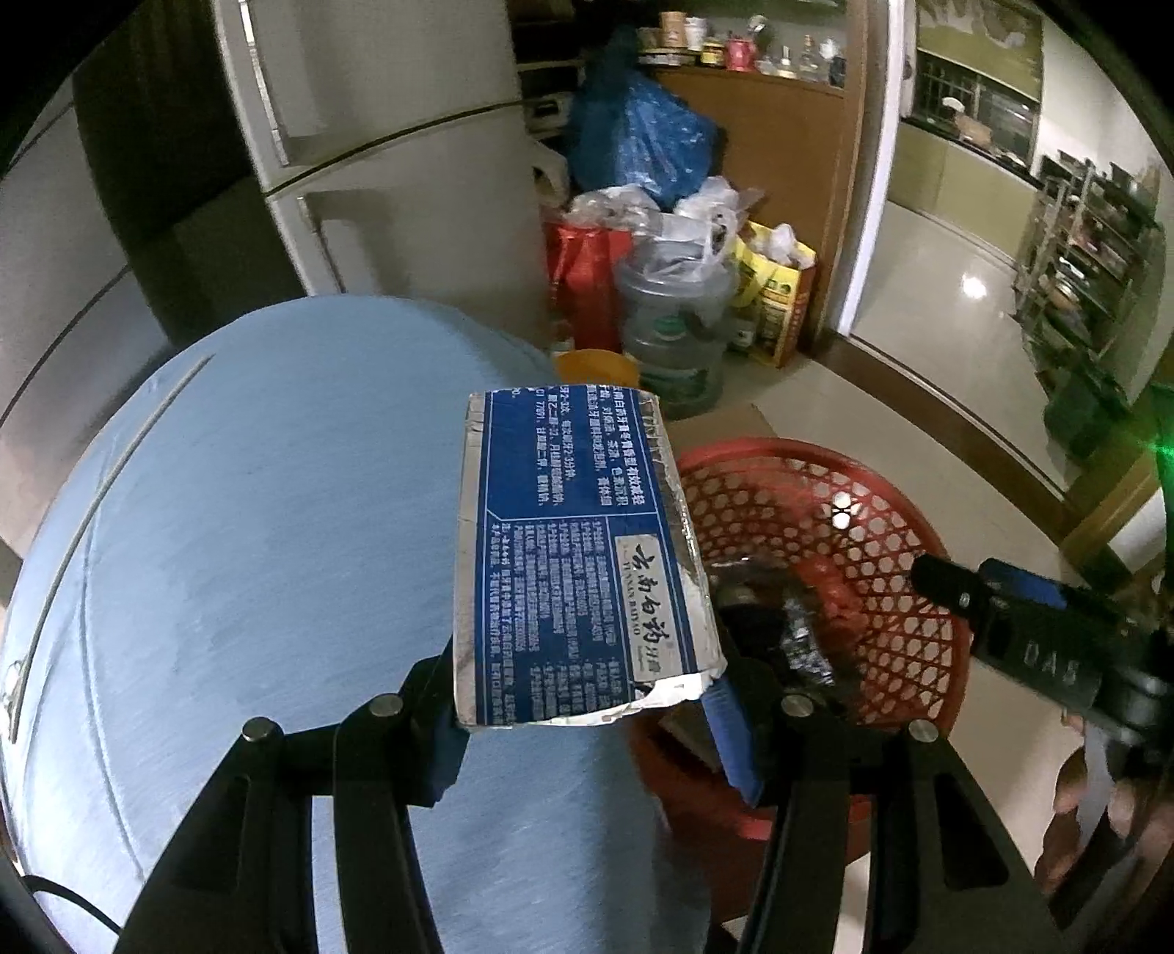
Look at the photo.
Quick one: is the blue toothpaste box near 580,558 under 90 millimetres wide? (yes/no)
Yes.
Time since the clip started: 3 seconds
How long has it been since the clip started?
It has been 3 seconds since the clip started.
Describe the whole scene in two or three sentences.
The view is indoors, looking over a round table with a light-blue cover, with a gripper in the foreground and a red basket beside the table. Behind the table are a pale refrigerator and a cluster of bags and containers on the floor. On the right, a doorway opens into a tiled room with cabinets and a shelving rack.
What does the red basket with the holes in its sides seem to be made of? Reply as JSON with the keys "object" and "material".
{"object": "red basket", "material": "plastic"}
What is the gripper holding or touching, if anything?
A worn blue and white box
